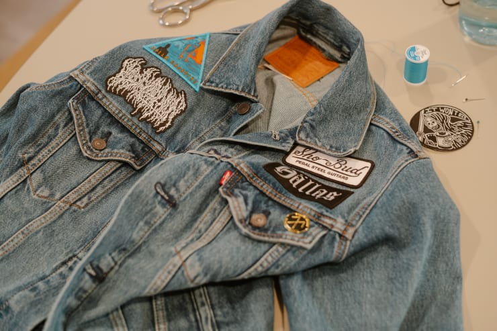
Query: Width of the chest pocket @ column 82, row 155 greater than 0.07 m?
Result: yes
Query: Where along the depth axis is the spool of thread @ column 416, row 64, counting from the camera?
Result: 0.777 m
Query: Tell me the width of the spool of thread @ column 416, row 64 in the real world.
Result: 0.027 m
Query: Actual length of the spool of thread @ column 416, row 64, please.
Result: 0.046 m
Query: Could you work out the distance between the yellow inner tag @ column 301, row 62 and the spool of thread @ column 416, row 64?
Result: 0.131 m
